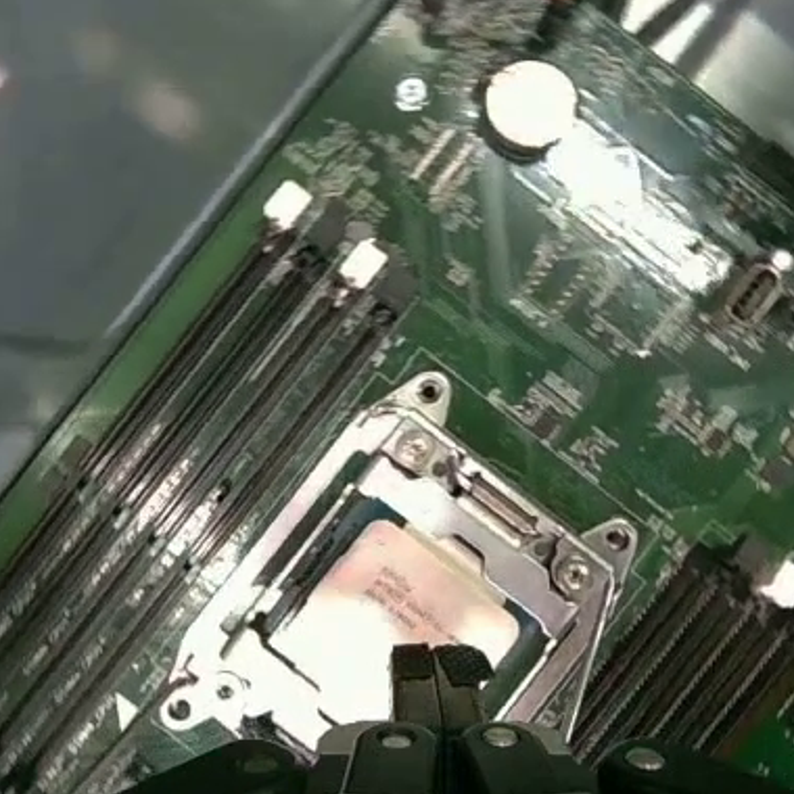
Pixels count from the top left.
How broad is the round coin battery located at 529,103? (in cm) 2.1 cm.
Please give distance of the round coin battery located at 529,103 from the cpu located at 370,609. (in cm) 12.0 cm.
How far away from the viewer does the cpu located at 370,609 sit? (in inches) 7.3 in.
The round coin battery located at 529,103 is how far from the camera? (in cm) 18.9 cm.
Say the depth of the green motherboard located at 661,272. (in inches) 7.7 in.
